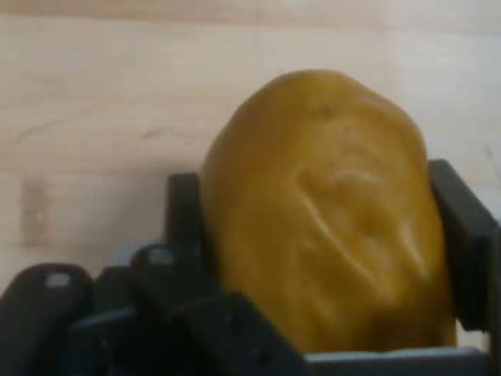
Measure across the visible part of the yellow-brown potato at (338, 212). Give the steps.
Physical size ≈ 4.1 cm
Edges: (207, 228), (434, 201)
Apparent size = √((434 - 207)² + (228 - 201)²) = 229 px
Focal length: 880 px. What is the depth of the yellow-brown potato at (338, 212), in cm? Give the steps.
Depth = focal length · physical size / apparent size = 880 · 4.1 / 229 = 15.8 cm
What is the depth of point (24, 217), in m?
0.250
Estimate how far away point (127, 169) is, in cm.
25.7
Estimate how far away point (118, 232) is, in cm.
25.2
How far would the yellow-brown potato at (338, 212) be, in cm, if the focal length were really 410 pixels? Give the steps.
Depth = focal length · physical size / apparent size = 410 · 4.1 / 229 = 7.3 cm
